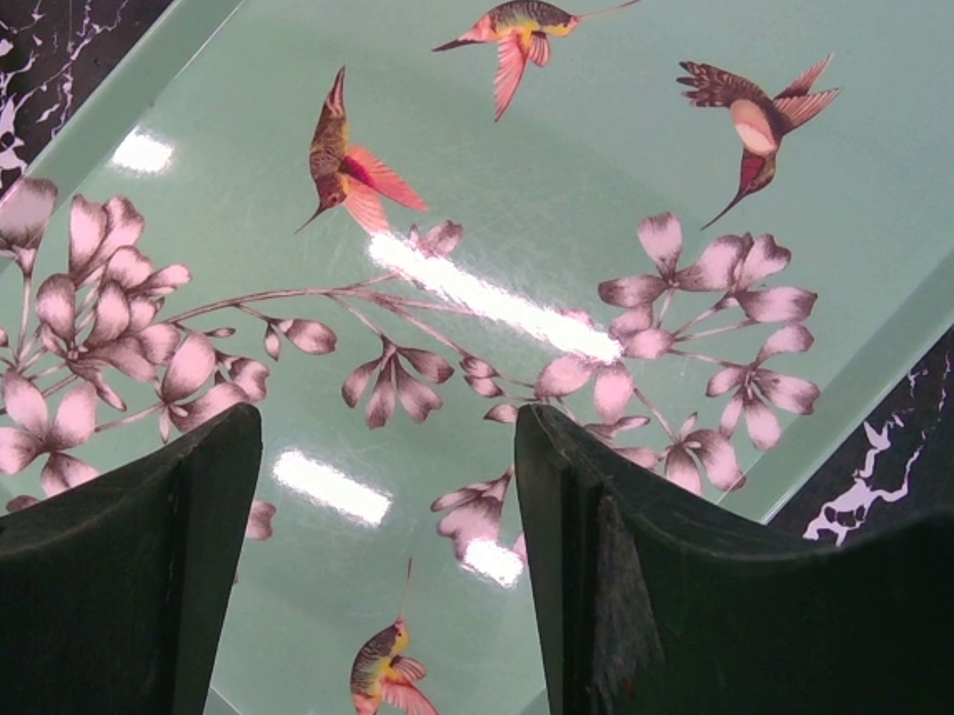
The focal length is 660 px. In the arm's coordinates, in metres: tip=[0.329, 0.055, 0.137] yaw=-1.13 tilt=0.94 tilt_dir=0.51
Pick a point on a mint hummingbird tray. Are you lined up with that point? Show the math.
Mint hummingbird tray: at (633, 185)
Spot straight below the gripper: (418, 399)
Gap right in the image ≈ 0.086 m
Gap up in the image ≈ 0.087 m
Image right, in the arm's axes = (cos(yaw), sin(yaw)) = (cos(-1.13), sin(-1.13)) = (0.427, -0.904)
Image up, in the arm's axes = (-sin(yaw), cos(yaw)) = (0.904, 0.427)
Move = gap right × image right + gap up × image up = 0.086 × (0.427, -0.904) + 0.087 × (0.904, 0.427) = (0.115, -0.041) m
Target = tip + move = (0.329, 0.055) + (0.115, -0.041) = (0.444, 0.014) m
Length of the move = √(0.115² + (-0.041)²) = 0.122 m
Lined up (within 0.02 m)? 0.122 ≥ 0.02, so no
